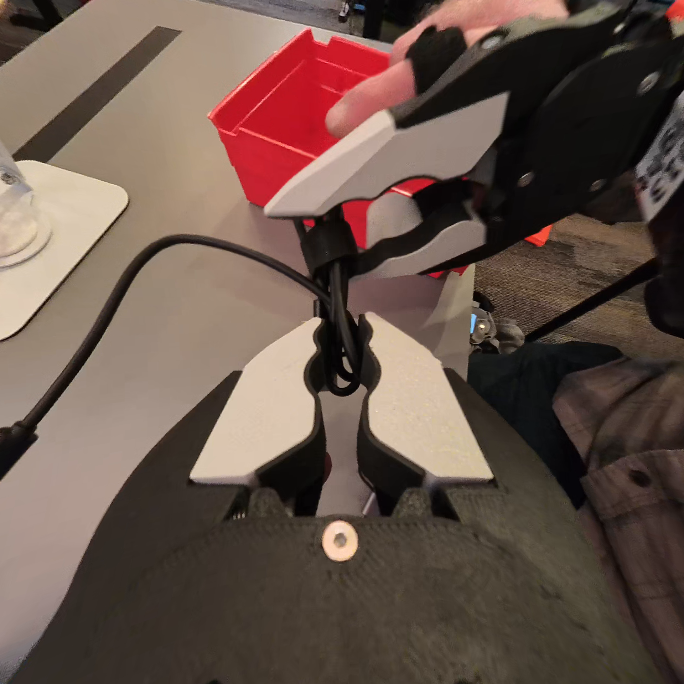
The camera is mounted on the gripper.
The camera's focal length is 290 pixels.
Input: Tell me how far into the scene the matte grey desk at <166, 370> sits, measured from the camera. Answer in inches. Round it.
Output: 11
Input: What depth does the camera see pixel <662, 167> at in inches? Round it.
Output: 4
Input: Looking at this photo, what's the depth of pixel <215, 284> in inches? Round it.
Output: 13
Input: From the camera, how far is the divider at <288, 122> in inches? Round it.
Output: 15
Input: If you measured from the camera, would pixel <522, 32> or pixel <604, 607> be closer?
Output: pixel <604, 607>
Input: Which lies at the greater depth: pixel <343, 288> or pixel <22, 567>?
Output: pixel <22, 567>
